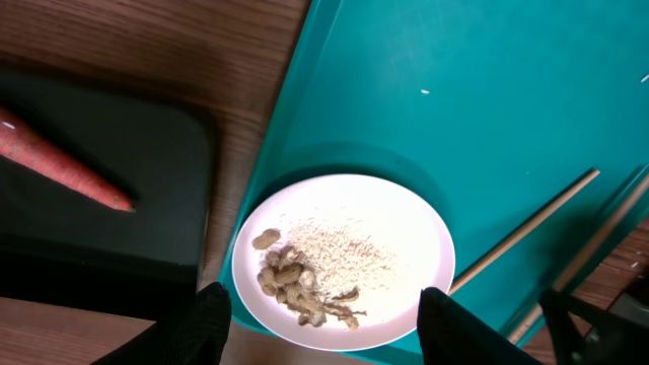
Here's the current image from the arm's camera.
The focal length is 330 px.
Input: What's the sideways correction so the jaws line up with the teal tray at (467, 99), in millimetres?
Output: 102mm to the right
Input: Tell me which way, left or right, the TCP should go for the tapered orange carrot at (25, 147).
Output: left
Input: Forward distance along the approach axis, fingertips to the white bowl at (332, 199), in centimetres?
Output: 16.0cm
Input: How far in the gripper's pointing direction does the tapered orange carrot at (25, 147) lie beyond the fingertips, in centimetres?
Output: 14.5cm
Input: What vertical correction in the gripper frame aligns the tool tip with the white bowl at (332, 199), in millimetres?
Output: 55mm down
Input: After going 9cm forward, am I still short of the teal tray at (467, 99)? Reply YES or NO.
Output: YES
